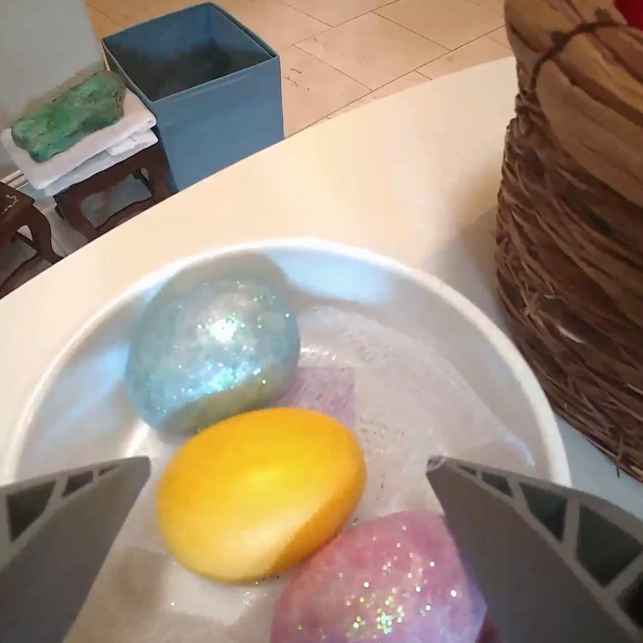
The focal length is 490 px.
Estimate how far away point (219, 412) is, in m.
0.128
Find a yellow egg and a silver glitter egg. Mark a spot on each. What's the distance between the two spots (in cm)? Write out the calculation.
Yellow egg: pixel (261, 492), depth ≈ 10.9 cm
Silver glitter egg: pixel (210, 347), depth ≈ 12.8 cm
Gap across the image ≈ 3.5 cm
Depth gap = 12.8 − 10.9 = 1.9 cm
Distance = √(gap across the image² + depth gap²) = √(3.5² + 1.9²) = 4.0 cm
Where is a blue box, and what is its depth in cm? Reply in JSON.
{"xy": [202, 87], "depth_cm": 103.9}
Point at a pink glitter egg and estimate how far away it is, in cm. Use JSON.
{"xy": [376, 611], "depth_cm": 9.5}
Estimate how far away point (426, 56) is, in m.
1.655
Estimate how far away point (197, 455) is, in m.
0.117
